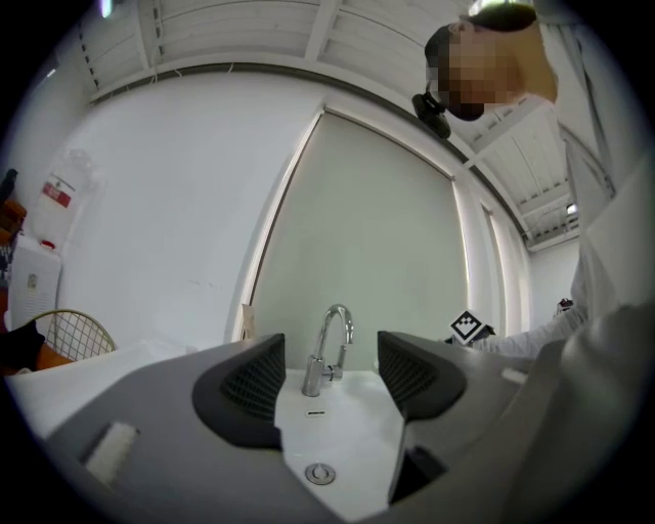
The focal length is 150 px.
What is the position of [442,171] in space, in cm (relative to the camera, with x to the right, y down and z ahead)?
(123.4, -98.1, 131.8)

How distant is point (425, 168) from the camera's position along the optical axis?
1215 mm

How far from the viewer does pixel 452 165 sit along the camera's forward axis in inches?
49.21

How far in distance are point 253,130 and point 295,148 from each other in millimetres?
223

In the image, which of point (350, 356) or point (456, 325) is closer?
point (456, 325)

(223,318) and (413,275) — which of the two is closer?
(223,318)

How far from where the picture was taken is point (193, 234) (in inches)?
15.10

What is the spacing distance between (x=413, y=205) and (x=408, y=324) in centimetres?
78.9

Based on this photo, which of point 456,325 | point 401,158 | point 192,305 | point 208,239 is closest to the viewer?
point 456,325

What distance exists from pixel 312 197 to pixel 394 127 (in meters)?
1.173

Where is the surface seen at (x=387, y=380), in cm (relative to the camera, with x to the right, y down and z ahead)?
(3.5, 7.1, 7.5)

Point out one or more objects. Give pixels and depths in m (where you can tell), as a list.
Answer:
- drain [319, 472]
- tap [329, 348]: 0.565 m

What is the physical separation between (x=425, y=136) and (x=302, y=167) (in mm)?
1309

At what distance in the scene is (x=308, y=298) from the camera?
0.593 meters

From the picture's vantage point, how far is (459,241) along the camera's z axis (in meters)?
1.085

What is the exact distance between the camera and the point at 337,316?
1.999ft

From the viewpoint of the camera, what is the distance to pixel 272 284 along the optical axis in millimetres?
562

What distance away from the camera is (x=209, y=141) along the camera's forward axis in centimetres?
46.9
